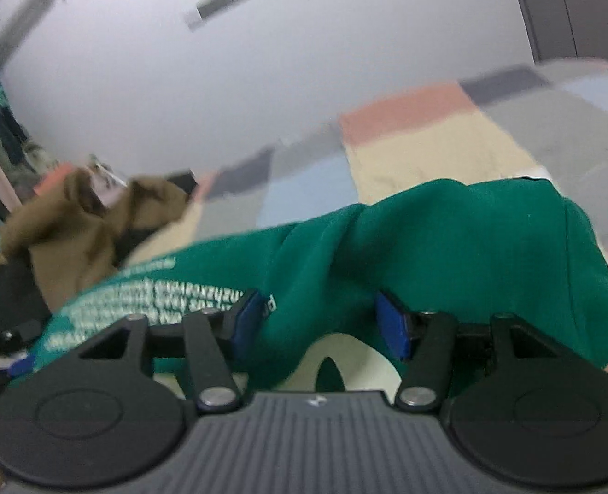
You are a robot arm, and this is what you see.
In this picture, how far from the camera is pixel (267, 32)? Report lengths in feet.
Answer:
~4.4ft
Kindly provide the distance between pixel (320, 90) and pixel (430, 340). Report lengths in feet.
Answer:
~5.3ft
Assess if pixel (323, 115) is at a larger distance from the camera than pixel (430, 340). (Y/N)
Answer:
Y
What's the depth of pixel (320, 90) in this frame? Report lengths in feet.
Answer:
~4.9ft
Could you estimate how far pixel (171, 84) is from the camera? Report lengths in feet.
Answer:
~4.9ft
